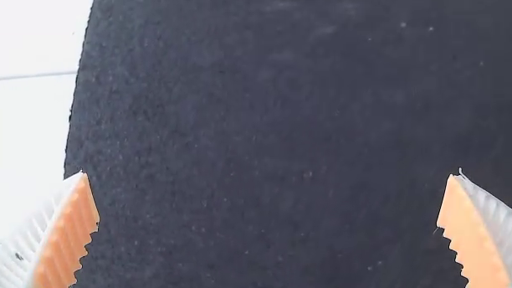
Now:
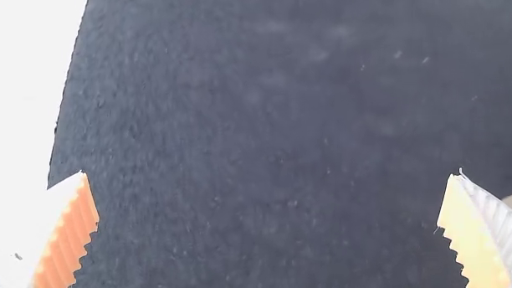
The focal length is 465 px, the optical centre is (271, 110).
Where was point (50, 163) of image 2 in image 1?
[66, 150]
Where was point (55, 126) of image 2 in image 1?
[69, 113]
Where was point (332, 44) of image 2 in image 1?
[337, 20]
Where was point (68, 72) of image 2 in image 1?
[80, 60]
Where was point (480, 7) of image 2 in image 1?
out of view
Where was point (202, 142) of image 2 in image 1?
[215, 121]
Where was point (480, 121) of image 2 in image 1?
[487, 88]
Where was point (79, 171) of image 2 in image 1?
[95, 156]
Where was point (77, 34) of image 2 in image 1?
[87, 24]
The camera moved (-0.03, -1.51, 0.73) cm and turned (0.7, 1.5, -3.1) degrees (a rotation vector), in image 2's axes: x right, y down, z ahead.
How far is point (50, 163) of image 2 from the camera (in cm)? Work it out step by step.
Match in image 1: (66, 150)
Lens distortion: too large to triangulate
Depth ≈ 34.2 cm
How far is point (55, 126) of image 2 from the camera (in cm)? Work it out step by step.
Match in image 1: (69, 113)
Lens distortion: too large to triangulate
Depth ≈ 35.5 cm
